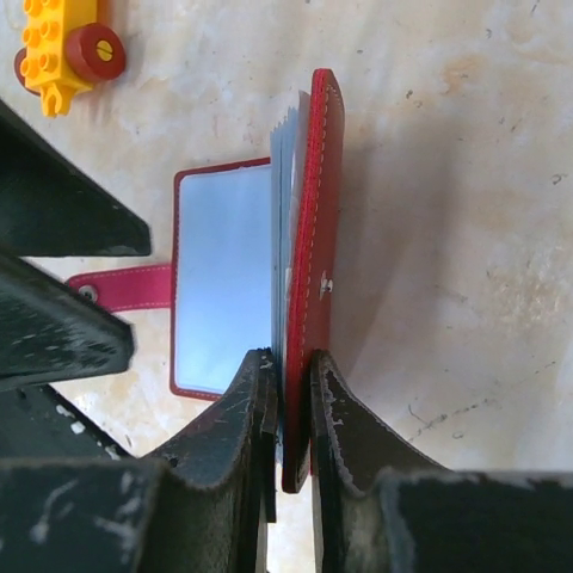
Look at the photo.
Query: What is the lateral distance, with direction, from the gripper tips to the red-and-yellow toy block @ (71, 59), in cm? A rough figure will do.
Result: About 11 centimetres to the left, I think.
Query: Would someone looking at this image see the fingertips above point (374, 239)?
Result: No.
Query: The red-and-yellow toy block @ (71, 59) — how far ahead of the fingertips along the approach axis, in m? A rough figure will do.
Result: Something like 0.17 metres.
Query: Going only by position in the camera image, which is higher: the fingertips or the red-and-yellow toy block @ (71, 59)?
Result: In the camera image, the red-and-yellow toy block @ (71, 59) appears higher than the fingertips.
